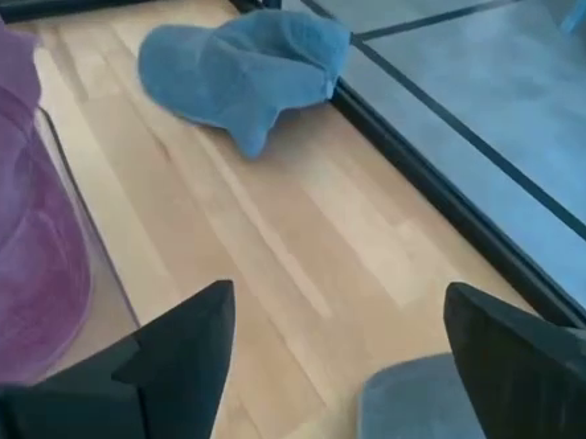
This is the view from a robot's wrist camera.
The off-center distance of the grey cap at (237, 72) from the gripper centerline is 65mm left.
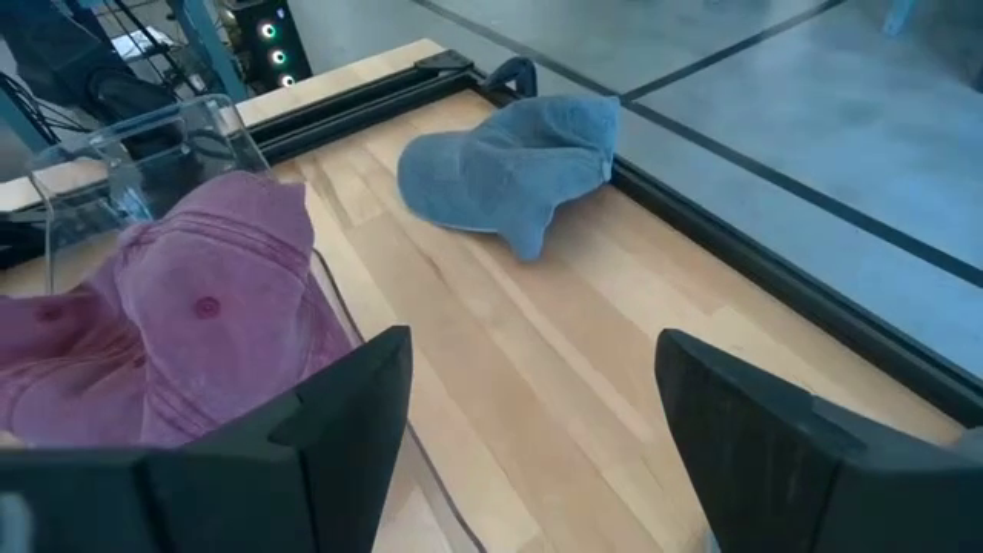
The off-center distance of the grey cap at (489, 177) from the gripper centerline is 12mm left.
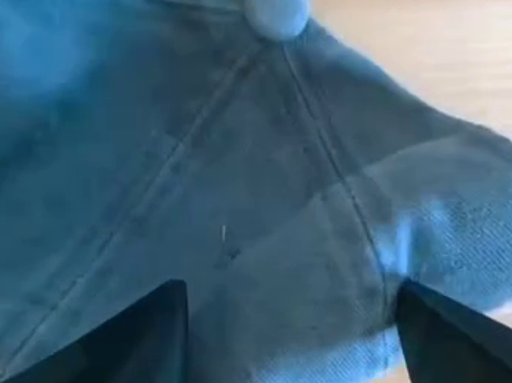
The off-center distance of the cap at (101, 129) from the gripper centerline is 54mm left.
